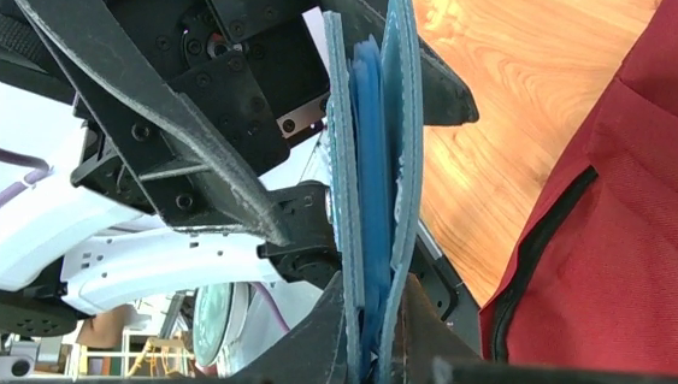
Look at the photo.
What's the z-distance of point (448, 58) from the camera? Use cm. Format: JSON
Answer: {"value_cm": 54.3}
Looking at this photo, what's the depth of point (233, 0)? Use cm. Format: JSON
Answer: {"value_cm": 20.8}
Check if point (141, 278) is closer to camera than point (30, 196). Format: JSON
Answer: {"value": false}
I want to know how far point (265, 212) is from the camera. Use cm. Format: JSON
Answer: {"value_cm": 14.3}
